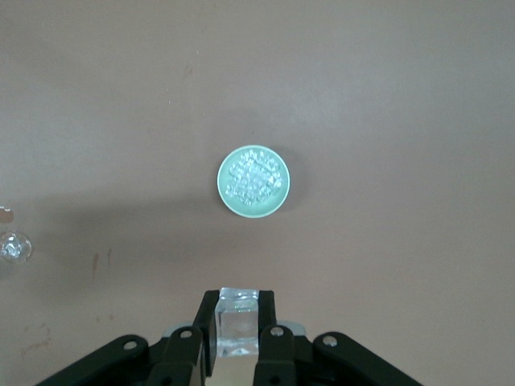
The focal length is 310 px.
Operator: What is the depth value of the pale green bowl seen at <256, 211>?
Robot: About 60.3 cm.
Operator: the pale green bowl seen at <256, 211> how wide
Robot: Around 13.4 cm across.
